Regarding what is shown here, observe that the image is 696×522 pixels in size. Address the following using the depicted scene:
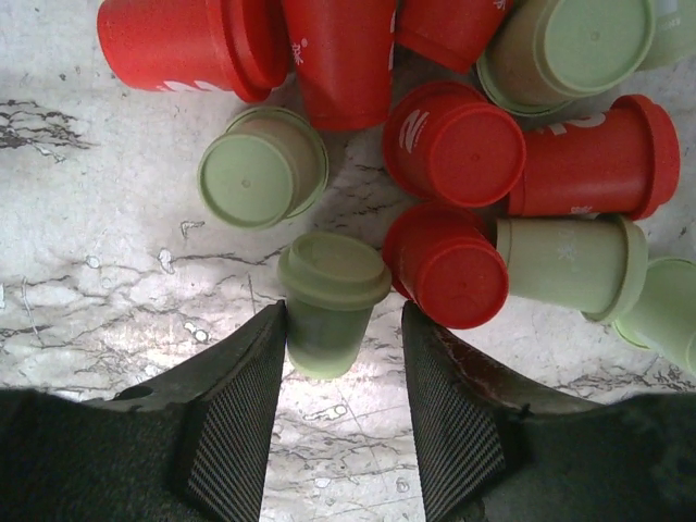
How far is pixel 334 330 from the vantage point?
0.13 meters

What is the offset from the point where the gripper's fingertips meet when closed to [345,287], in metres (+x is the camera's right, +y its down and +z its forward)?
(0.004, -0.011, -0.026)

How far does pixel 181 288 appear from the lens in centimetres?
15.9

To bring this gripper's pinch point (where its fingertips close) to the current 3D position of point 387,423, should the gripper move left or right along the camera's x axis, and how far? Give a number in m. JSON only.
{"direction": "right", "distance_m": 0.021}

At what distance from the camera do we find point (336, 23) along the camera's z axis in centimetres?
10.5

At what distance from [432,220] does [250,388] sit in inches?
2.79

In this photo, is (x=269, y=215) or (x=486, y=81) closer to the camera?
(x=269, y=215)

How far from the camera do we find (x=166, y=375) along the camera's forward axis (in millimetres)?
86

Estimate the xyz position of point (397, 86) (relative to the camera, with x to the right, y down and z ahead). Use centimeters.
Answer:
(1.5, -5.7, 13.6)

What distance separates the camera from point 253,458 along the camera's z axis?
0.10m

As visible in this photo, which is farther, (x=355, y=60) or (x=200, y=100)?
(x=200, y=100)

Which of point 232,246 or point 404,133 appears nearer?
point 404,133

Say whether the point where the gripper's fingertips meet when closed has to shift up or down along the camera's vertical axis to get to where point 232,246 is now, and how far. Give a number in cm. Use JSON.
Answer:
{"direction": "up", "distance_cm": 2.4}

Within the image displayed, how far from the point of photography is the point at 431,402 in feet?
0.32

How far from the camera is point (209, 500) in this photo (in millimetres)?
73

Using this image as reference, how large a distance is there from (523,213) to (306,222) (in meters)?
0.07

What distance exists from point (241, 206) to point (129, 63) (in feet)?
0.17

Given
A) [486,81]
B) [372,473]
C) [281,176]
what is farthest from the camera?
[372,473]

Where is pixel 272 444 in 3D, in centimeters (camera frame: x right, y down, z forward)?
(-3.4, 7.8, 18.4)

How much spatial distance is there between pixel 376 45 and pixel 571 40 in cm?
4.6

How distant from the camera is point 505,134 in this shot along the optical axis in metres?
0.10

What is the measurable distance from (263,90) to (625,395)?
0.603 ft

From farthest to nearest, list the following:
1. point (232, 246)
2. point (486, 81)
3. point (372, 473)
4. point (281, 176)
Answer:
point (372, 473), point (232, 246), point (486, 81), point (281, 176)

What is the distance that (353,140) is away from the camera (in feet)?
0.47

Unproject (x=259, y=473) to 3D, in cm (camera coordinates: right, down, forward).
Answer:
(-2.3, 5.4, 10.8)

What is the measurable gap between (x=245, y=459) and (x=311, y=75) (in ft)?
0.32

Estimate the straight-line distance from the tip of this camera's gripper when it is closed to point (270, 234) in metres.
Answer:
0.04
